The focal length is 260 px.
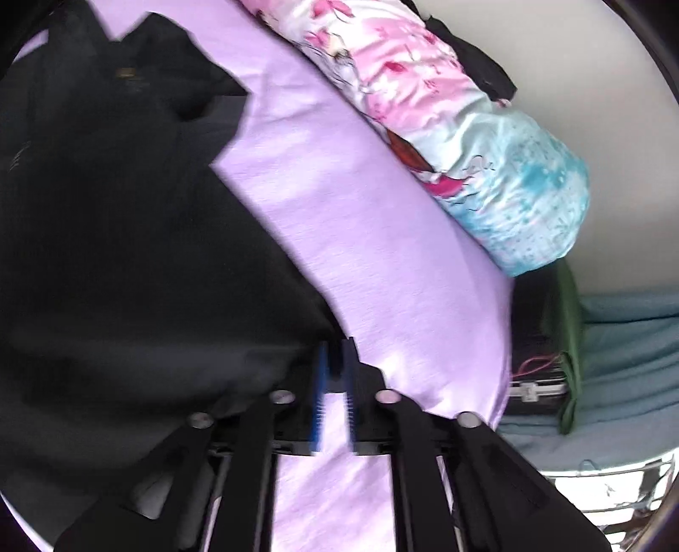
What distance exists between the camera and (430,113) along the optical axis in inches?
12.72

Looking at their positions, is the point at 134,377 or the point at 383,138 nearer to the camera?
the point at 134,377

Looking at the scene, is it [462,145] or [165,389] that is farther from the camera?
[462,145]

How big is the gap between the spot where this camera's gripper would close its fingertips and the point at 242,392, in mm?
74

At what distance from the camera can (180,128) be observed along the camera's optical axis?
0.137m

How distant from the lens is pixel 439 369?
0.307 metres

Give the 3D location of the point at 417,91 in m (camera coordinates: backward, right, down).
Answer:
(-0.309, 0.129, -0.299)

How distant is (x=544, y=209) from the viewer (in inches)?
12.72

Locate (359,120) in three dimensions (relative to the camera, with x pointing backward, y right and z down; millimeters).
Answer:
(-369, 42, -269)

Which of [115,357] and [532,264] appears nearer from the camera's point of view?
[115,357]

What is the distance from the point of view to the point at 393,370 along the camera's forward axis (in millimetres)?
274

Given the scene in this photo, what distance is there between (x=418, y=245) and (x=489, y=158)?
200mm

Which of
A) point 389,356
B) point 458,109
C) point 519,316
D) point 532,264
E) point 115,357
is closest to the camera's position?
point 115,357

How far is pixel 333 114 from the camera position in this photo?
339 mm

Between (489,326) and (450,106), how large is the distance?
382mm

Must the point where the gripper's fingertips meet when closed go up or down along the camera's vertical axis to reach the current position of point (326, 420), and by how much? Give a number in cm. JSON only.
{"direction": "down", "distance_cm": 9.1}

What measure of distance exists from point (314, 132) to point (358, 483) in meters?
0.421

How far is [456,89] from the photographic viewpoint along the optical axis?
12.73 inches

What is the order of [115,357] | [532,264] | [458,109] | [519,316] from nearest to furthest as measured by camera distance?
[115,357] → [458,109] → [532,264] → [519,316]

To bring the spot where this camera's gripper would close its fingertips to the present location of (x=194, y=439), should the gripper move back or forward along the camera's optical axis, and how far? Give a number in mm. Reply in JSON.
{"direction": "back", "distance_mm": 77}

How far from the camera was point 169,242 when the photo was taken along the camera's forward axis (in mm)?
150

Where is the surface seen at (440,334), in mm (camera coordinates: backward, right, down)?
(-328, 143, 68)

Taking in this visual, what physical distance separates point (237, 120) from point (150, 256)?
0.119 m

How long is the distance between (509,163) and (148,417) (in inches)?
21.15

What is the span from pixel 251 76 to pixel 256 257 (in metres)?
0.304

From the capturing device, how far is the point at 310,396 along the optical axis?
7.7 cm

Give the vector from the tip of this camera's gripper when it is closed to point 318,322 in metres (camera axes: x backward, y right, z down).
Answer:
(-0.048, -0.012, -0.010)
